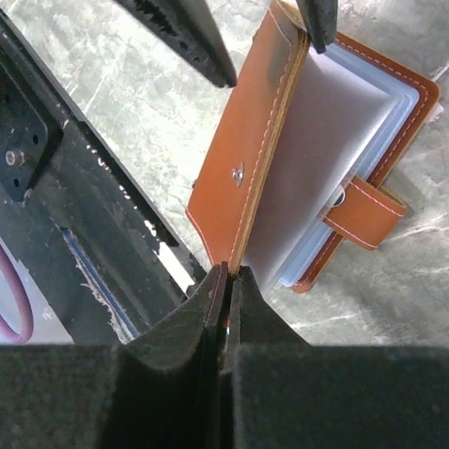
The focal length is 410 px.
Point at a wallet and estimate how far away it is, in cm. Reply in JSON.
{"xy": [325, 115], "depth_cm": 14.6}
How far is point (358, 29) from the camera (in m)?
0.160
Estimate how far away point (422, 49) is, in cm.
15.0
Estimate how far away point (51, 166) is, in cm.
27.4
